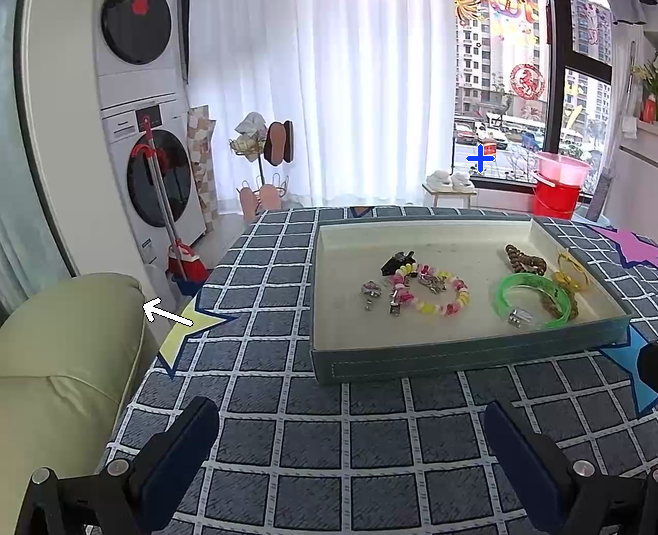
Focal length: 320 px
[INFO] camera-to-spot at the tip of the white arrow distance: 20 inches
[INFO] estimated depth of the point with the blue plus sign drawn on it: 72 inches
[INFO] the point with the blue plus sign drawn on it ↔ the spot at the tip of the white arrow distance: 80 inches
